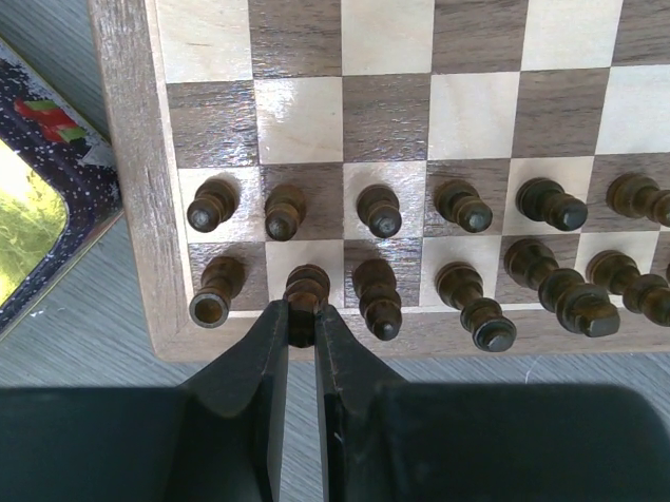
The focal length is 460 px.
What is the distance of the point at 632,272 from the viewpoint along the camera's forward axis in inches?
6.73

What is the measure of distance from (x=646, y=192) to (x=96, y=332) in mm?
236

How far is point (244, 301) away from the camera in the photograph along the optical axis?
0.185 meters

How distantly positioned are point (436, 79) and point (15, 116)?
140mm

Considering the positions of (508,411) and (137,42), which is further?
(137,42)

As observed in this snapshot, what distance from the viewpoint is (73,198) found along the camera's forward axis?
0.458ft

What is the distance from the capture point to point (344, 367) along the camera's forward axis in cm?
8.8

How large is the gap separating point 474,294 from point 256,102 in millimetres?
102

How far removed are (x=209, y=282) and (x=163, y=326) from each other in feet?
0.129

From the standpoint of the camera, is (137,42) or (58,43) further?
(58,43)

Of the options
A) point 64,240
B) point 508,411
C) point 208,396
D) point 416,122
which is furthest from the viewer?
point 416,122

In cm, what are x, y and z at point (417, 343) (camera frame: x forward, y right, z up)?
(19.6, 3.5, -3.9)

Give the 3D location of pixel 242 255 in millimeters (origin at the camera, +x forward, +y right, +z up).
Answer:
(178, -37, -2)

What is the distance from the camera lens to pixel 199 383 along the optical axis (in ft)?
0.262

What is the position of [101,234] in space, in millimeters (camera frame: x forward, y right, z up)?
(187, -99, 7)

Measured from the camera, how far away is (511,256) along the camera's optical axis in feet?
0.590

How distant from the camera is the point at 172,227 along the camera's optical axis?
0.173 metres

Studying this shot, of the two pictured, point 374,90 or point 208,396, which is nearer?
point 208,396

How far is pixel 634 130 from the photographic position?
0.169 m

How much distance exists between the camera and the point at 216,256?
17.8cm

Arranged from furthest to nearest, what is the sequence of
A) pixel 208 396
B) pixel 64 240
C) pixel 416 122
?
1. pixel 416 122
2. pixel 64 240
3. pixel 208 396

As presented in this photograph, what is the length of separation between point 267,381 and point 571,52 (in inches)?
5.90

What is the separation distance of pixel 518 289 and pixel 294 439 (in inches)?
5.42
